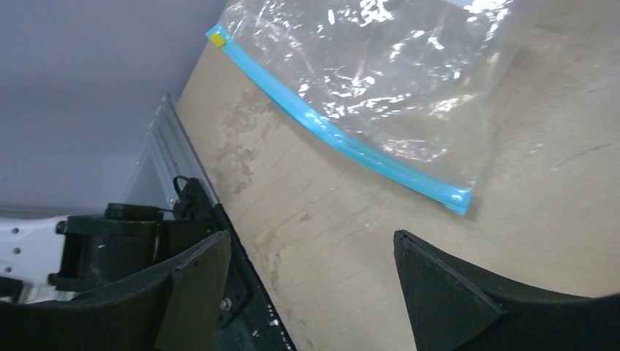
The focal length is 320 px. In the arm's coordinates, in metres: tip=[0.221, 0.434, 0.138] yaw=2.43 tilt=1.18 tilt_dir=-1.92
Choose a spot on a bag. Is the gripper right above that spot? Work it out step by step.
Bag: at (398, 69)
Spot straight below the gripper: (418, 243)
Offset right in the image ≈ -0.004 m
Offset up in the image ≈ 0.143 m
Image right, in the arm's axes = (cos(yaw), sin(yaw)) = (cos(2.43), sin(2.43)) = (-0.757, 0.653)
Image up, in the arm's axes = (-sin(yaw), cos(yaw)) = (-0.653, -0.757)
Move = offset right × image right + offset up × image up = -0.004 × (-0.757, 0.653) + 0.143 × (-0.653, -0.757) = (-0.090, -0.111) m
Target = tip + move = (0.221, 0.434) + (-0.090, -0.111) = (0.131, 0.323) m
Distance to move = √((-0.090)² + (-0.111)²) = 0.143 m
Lined up (within 0.02 m)? 0.143 ≥ 0.02, so no
